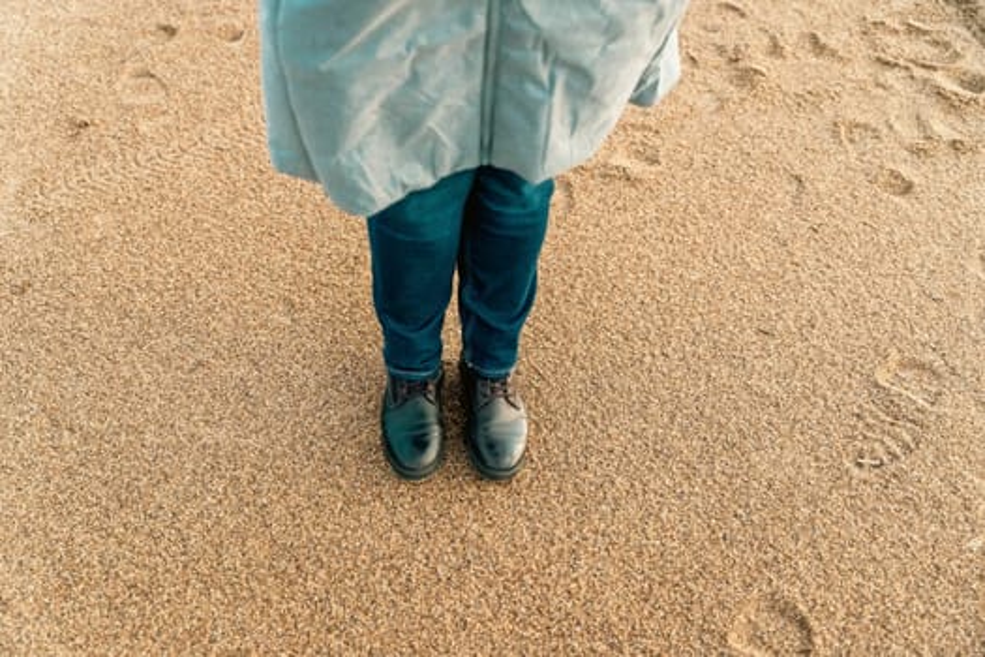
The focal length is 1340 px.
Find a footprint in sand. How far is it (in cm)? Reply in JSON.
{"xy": [897, 412], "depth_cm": 237.6}
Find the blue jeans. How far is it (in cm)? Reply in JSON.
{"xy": [481, 256], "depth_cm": 204.5}
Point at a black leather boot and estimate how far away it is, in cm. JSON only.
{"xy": [494, 425], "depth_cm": 225.3}
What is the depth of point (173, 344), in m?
2.41
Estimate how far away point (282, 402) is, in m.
2.34
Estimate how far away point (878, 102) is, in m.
2.95
